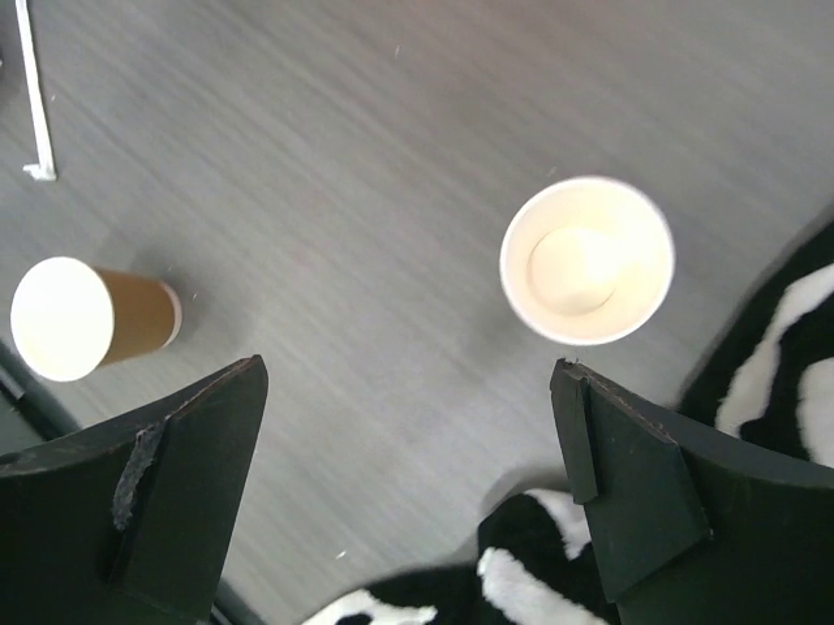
- How far is the zebra-striped cushion at column 782, row 352 beyond where the jaws currently end, along the gripper axis?
- about 0.095 m
- Tell me the sideways offset of the zebra-striped cushion at column 782, row 352 relative to the end effector.
- 0.221 m to the right
